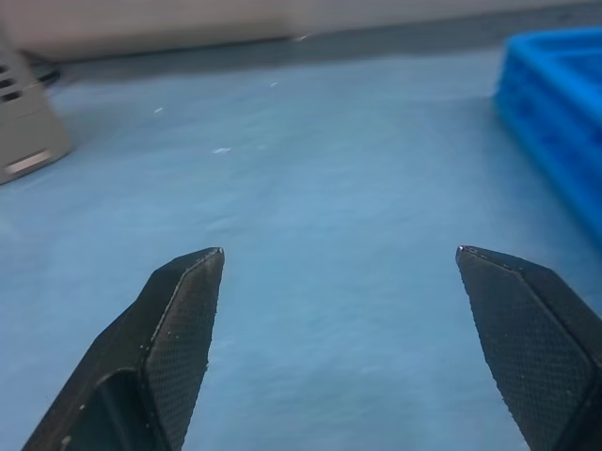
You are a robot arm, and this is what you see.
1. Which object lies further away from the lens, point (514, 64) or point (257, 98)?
Point (257, 98)
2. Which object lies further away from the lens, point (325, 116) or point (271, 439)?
Point (325, 116)
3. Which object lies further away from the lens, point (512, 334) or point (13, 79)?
Point (13, 79)
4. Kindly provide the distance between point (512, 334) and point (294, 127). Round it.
11 inches
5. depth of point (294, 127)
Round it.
13 inches
